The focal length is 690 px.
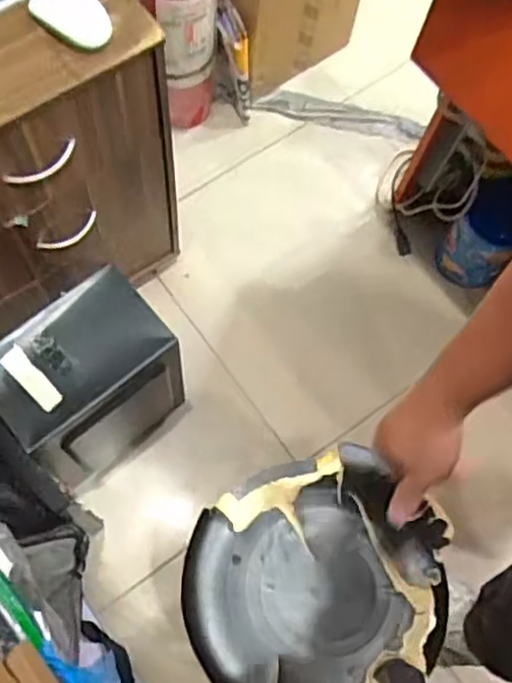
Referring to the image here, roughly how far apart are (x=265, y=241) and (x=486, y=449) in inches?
24.03

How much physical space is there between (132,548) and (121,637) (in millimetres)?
166

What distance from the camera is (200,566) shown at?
0.802 meters

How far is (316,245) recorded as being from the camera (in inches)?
56.85

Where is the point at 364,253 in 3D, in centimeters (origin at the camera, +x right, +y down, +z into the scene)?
(22.2, -18.3, 146.3)

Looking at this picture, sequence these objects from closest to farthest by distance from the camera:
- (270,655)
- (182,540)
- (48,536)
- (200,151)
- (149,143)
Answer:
(270,655), (48,536), (149,143), (182,540), (200,151)

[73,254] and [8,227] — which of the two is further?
[73,254]

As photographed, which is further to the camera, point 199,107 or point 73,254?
point 199,107

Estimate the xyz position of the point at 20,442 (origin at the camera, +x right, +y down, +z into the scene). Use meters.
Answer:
(-0.335, 0.144, 0.956)

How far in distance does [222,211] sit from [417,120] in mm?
466

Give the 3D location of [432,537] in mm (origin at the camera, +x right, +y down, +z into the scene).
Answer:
(210, 235, 840)

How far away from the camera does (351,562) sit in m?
0.824

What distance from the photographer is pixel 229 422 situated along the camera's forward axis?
133.1 cm

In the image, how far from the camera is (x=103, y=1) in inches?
31.50

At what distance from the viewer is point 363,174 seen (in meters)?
1.530

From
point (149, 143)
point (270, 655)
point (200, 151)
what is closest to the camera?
point (270, 655)

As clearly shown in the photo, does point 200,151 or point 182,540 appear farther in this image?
point 200,151

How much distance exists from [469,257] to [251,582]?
0.831 m

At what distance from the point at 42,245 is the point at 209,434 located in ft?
1.598

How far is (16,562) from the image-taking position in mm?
664

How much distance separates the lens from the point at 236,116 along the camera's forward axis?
148.7cm

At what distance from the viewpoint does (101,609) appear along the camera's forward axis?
1.137m

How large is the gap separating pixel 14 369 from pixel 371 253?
799mm
